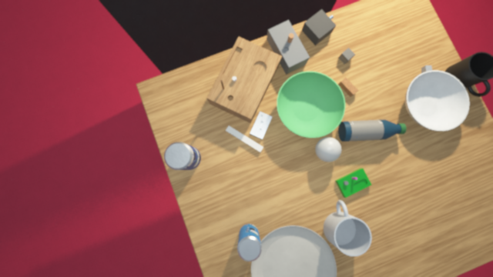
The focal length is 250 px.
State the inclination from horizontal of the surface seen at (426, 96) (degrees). 1 degree.
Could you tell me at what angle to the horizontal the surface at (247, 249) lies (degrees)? 0 degrees.
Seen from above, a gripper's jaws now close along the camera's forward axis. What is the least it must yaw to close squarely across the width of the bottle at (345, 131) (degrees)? 3 degrees.
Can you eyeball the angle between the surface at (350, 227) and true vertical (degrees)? 89 degrees.
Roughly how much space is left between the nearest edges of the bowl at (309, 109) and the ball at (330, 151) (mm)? 9 millimeters.
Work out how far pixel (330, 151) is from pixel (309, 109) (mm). 145 millimeters.
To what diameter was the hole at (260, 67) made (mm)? 36 millimeters.
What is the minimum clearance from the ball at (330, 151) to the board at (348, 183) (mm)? 56 millimeters.
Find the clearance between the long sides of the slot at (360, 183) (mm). 19 millimeters.
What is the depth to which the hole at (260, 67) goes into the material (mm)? 6 millimeters.
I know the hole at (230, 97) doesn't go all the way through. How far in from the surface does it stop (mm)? 15 millimeters.
